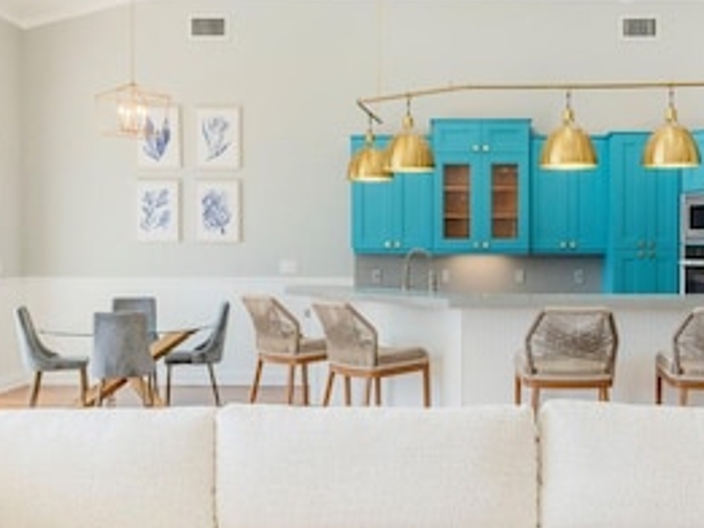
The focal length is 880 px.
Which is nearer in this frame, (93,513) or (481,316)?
(93,513)

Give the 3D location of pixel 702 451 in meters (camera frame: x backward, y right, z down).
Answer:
(-2.38, 0.99, 0.53)

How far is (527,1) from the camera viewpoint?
25.1 feet

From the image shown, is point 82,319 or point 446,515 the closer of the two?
point 446,515

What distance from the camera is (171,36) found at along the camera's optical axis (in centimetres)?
802

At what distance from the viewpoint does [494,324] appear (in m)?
4.69

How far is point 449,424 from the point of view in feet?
8.27

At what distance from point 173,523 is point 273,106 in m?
5.80

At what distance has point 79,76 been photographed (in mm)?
8133

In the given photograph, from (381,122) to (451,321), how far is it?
341 centimetres

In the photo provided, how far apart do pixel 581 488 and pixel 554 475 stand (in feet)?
0.28

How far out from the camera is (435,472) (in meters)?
2.47

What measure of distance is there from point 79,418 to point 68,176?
232 inches

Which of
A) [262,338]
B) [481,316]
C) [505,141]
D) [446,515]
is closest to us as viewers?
[446,515]

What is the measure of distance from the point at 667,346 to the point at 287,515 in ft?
9.15

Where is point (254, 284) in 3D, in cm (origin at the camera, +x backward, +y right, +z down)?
(-797, -82, 18)

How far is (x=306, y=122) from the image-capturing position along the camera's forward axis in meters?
7.89

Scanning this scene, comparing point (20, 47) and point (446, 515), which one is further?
point (20, 47)

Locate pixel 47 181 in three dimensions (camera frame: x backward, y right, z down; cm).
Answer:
(-820, -264, -72)

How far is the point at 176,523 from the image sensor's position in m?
2.53

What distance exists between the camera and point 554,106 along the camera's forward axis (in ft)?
24.9

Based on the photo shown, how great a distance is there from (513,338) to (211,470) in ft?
8.08

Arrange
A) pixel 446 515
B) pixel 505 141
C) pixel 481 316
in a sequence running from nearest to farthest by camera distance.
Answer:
pixel 446 515 → pixel 481 316 → pixel 505 141
